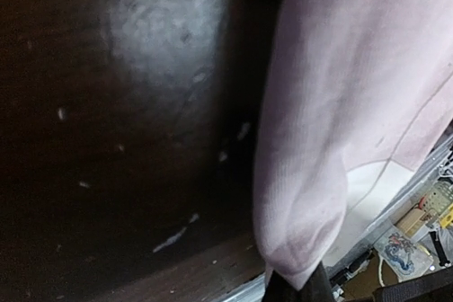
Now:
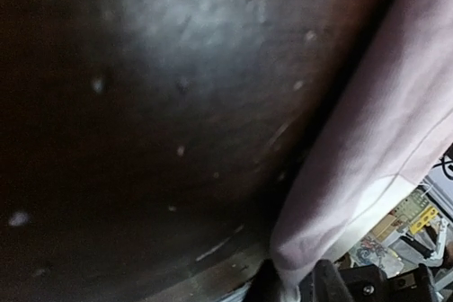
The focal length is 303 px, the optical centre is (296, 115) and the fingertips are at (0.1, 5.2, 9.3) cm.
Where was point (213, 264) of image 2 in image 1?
[182, 259]
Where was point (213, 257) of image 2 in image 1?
[175, 250]
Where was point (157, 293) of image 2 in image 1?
[120, 289]
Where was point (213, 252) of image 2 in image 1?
[171, 243]
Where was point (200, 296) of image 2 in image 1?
[186, 294]
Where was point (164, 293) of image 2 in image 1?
[131, 289]
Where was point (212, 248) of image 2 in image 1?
[168, 239]
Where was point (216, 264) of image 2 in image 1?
[186, 259]
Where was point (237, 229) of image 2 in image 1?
[192, 218]
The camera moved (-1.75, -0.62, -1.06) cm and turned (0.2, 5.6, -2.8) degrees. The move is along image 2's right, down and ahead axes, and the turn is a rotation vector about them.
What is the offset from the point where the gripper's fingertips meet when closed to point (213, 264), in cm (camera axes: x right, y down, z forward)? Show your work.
Same point in image 1: (182, 259)
Lens distortion: too large to triangulate
Depth ≈ 8.8 cm
Right of the camera ≈ -2.7 cm
Down from the camera ≈ 4.8 cm
Offset = (right, down, depth) - fingertips = (-2.7, 4.8, 8.8) - (0.1, 5.2, 9.3) = (-2.8, -0.4, -0.5) cm
Would the fingertips close on that exact spot? maybe
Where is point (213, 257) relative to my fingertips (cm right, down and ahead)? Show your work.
Same point in image 1: (175, 250)
Lens distortion: too large to triangulate
Depth ≈ 8.1 cm
Right of the camera ≈ -2.5 cm
Down from the camera ≈ 4.2 cm
Offset = (right, down, depth) - fingertips = (-2.5, 4.2, 8.1) - (0.1, 5.2, 9.3) = (-2.6, -1.0, -1.2) cm
Would the fingertips close on that exact spot? maybe
